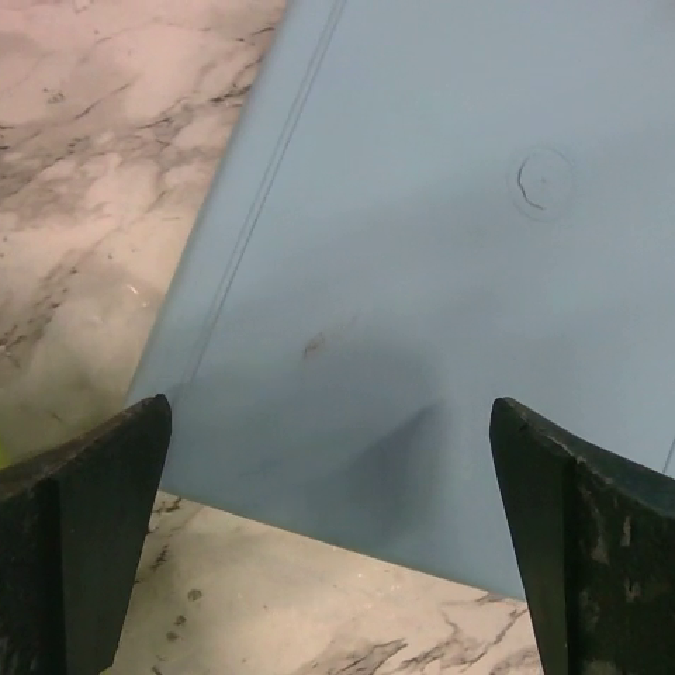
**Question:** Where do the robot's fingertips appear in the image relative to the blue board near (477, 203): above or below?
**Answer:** below

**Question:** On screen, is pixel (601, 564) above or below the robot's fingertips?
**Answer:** below

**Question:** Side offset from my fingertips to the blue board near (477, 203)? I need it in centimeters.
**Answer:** right: 4.5

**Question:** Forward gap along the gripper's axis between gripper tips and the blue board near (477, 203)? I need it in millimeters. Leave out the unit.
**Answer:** 63

